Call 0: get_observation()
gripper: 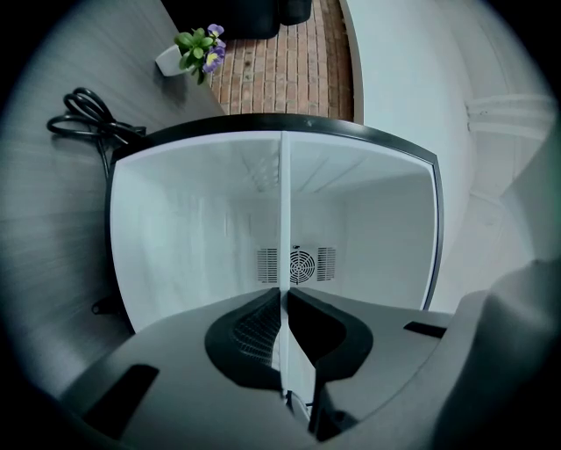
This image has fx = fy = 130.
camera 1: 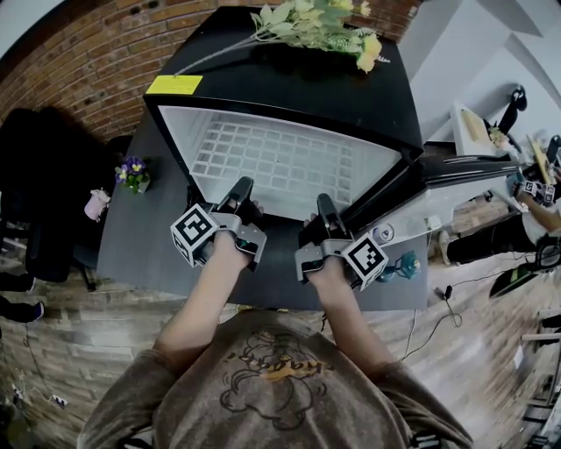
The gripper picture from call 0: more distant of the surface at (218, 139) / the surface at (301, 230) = The surface at (301, 230).
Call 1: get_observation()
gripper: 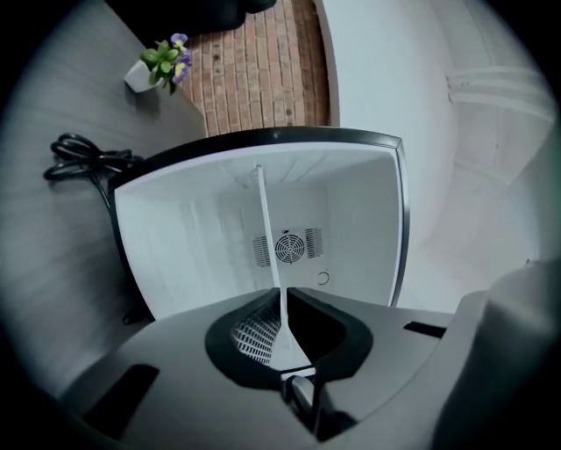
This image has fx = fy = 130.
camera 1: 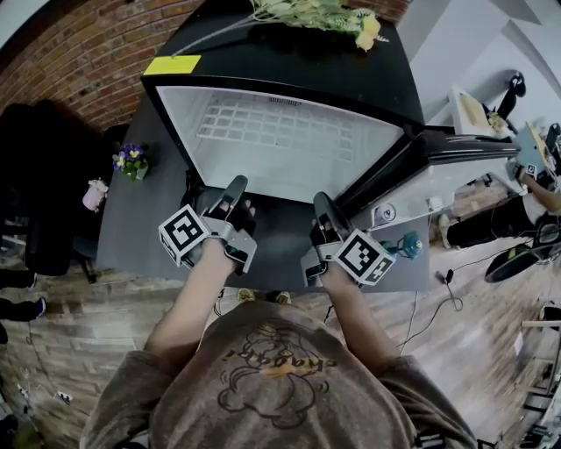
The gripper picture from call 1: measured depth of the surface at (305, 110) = 567 millimetres.
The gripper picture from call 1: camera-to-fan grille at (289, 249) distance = 354 millimetres.
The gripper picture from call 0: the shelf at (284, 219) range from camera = 100 millimetres.
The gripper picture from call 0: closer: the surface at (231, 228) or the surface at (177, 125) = The surface at (177, 125).
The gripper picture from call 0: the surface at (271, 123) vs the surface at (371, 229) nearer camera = The surface at (271, 123).
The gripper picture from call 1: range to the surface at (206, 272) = 333 millimetres.
